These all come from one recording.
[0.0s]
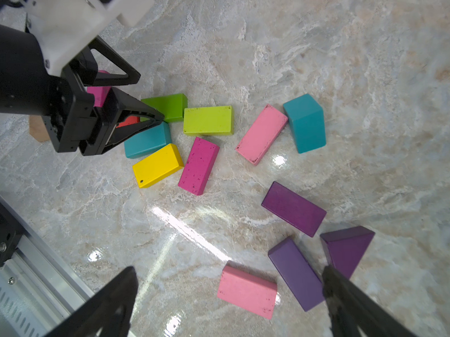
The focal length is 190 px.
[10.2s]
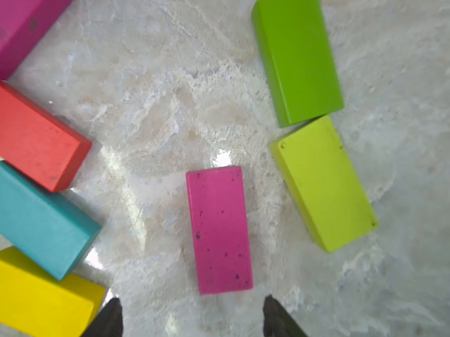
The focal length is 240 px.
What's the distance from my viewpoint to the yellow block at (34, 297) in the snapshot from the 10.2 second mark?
roughly 12.6cm

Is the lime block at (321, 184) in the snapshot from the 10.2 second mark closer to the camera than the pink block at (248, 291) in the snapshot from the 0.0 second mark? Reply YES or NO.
YES

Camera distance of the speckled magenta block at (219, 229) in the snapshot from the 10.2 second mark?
roughly 12.3cm

